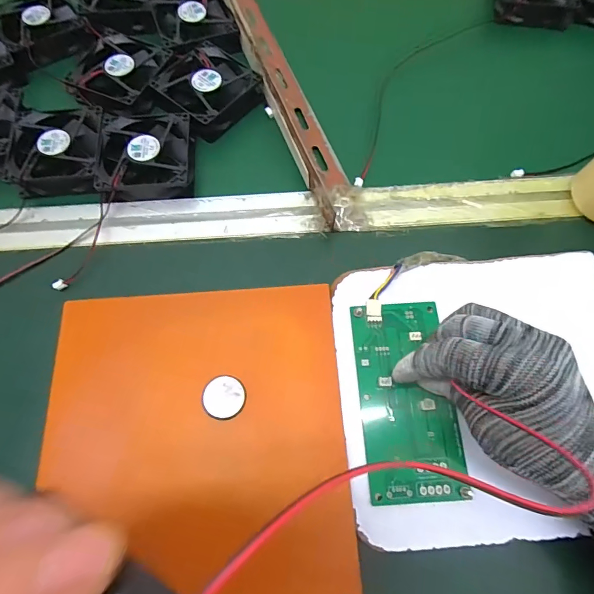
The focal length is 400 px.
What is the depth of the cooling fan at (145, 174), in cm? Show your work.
Endpoints: (97, 158), (194, 158)
Physical span ≈ 9.0 cm
Span in pixels = 194 - 97 = 97 px
Depth = focal length * physical span / span in pixels = 400 * 9.0 / 97 = 37.1 cm
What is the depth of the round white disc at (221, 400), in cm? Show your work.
Endpoints: (223, 375), (223, 420)
Physical span ≈ 3.1 cm
Span in pixels = 420 - 375 = 45 px
Depth = focal length * physical span / span in pixels = 400 * 3.1 / 45 = 27.6 cm
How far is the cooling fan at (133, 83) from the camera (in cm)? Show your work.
Endpoints: (65, 77), (153, 105)
Physical span ≈ 9.3 cm
Span in pixels = sqrt((153 - 65)^2 + (105 - 77)^2) = 92 px
Depth = focal length * physical span / span in pixels = 400 * 9.3 / 92 = 40.4 cm
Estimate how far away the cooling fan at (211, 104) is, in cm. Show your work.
Endpoints: (170, 56), (245, 116)
Physical span ≈ 9.6 cm
Span in pixels = sqrt((245 - 170)^2 + (116 - 56)^2) = 96 px
Depth = focal length * physical span / span in pixels = 400 * 9.6 / 96 = 40.0 cm
